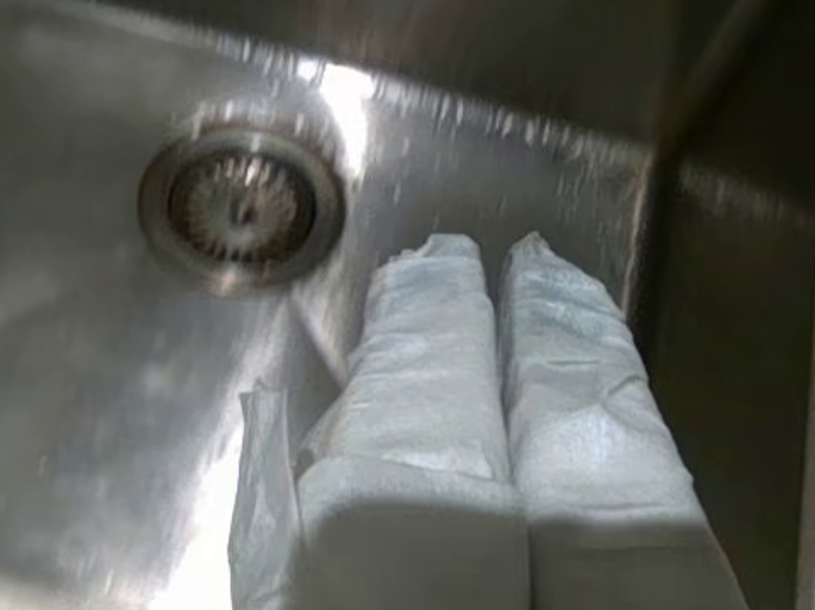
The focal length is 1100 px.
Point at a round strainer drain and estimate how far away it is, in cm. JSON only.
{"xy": [244, 200], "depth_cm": 63.1}
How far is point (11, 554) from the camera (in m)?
0.527
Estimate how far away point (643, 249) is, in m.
0.640
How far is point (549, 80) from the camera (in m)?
0.641
